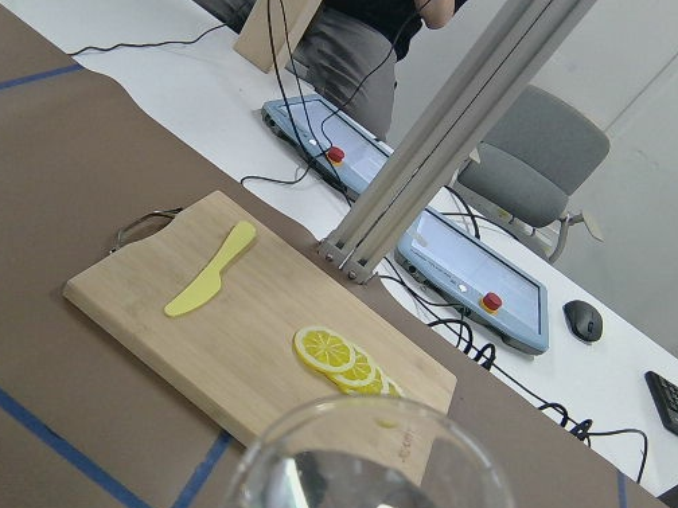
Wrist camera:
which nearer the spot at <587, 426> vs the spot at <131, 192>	The spot at <131, 192>.
